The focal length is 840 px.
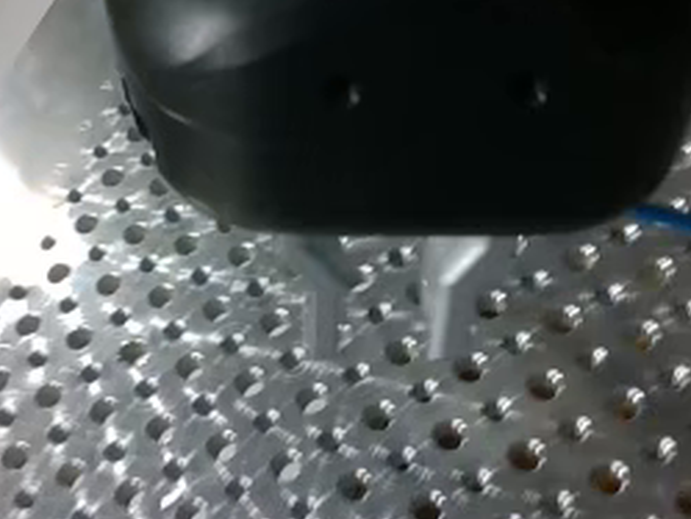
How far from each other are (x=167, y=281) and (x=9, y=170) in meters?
0.087

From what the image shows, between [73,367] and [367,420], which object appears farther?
[73,367]

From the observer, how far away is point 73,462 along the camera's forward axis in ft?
0.788

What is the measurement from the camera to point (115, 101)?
316mm

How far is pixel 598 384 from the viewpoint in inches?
8.74

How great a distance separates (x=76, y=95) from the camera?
32.2 centimetres

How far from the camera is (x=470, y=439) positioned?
221 mm

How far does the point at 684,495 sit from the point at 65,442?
0.169m

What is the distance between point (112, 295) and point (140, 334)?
0.019 metres

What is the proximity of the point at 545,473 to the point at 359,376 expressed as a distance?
0.185 feet

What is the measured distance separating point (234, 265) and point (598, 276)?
0.359 feet

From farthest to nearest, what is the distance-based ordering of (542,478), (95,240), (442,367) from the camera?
(95,240) → (442,367) → (542,478)

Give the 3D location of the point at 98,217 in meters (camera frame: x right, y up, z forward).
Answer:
(-0.085, 0.014, 0.288)

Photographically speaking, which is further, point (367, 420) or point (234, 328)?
point (234, 328)

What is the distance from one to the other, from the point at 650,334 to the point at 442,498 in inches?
2.78

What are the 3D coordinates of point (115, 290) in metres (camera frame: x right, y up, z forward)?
(-0.075, -0.010, 0.273)

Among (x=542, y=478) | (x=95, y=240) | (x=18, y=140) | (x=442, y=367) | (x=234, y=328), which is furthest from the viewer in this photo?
(x=18, y=140)

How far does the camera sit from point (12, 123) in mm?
321

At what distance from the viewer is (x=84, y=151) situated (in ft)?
1.003

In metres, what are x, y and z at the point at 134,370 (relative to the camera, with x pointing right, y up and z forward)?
(-0.064, -0.034, 0.253)

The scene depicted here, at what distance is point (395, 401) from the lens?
231 mm

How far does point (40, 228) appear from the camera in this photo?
11.41 inches
